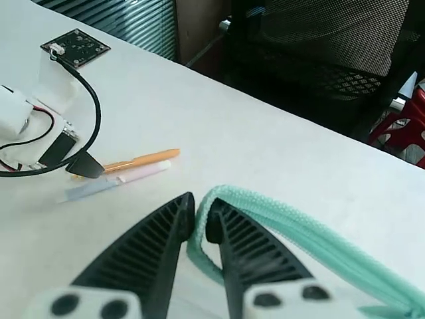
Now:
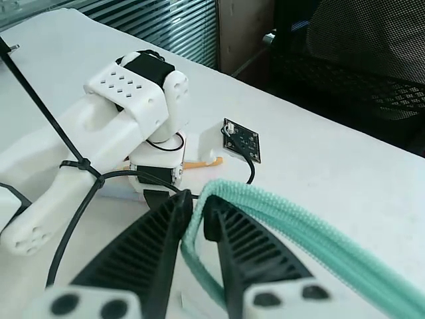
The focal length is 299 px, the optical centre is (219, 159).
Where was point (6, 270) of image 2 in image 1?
out of view
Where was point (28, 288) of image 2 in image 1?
out of view
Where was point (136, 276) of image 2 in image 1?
on the gripper
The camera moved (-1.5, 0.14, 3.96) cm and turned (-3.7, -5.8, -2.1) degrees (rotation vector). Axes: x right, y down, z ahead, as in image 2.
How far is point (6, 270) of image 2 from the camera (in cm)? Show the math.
In image 1: out of view, so can't triangulate
Depth by eye ≈ 27.2 cm
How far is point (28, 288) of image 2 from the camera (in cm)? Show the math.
In image 1: out of view, so can't triangulate
Depth by eye ≈ 26.6 cm
